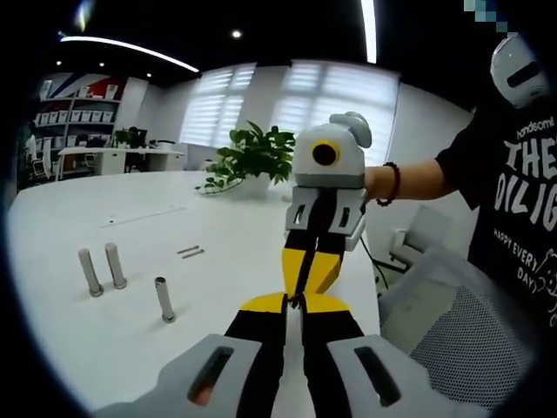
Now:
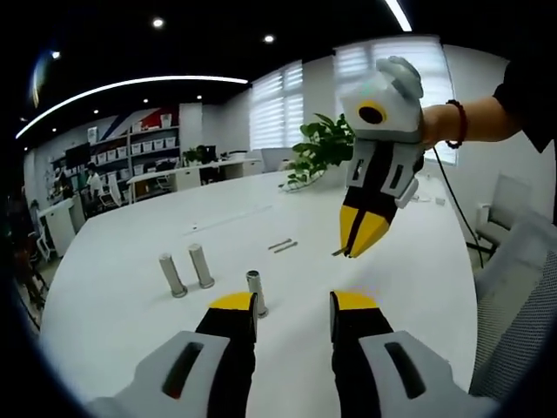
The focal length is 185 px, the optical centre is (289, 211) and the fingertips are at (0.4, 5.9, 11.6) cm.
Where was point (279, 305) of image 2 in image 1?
[187, 311]
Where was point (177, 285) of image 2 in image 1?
[95, 283]
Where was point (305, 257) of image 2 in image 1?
[211, 266]
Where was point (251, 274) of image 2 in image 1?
[159, 281]
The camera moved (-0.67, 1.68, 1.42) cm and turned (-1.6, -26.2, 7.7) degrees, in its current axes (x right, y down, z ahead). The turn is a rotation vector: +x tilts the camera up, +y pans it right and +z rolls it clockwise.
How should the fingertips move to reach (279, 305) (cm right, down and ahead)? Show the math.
In image 1: (187, 311)
Lens distortion: too large to triangulate
Depth ≈ 21.1 cm
Right of the camera ≈ -1.2 cm
Down from the camera ≈ 11.8 cm
Offset = (right, down, depth) - fingertips = (-1.2, 11.8, 21.1) - (0.4, 5.9, 11.6) = (-1.6, 5.9, 9.5) cm
Is that point where the fingertips would close? no
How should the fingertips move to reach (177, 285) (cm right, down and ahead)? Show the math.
In image 1: (95, 283)
Lens distortion: too large to triangulate
Depth ≈ 20.7 cm
Right of the camera ≈ -15.5 cm
Down from the camera ≈ 10.3 cm
Offset = (right, down, depth) - fingertips = (-15.5, 10.3, 20.7) - (0.4, 5.9, 11.6) = (-15.9, 4.4, 9.1) cm
Is that point where the fingertips would close? no
